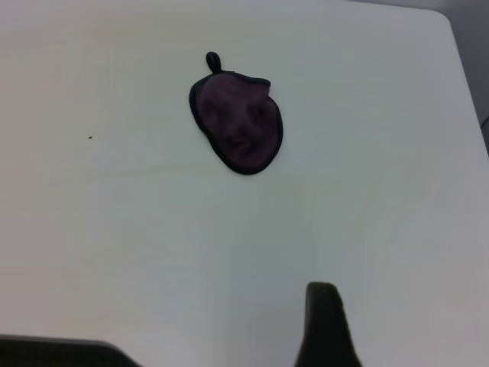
- the plain white matte table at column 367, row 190 ↔ the crumpled purple cloth rag at column 238, row 121 distance: 18.1 cm
- the crumpled purple cloth rag span across: 14.4 cm
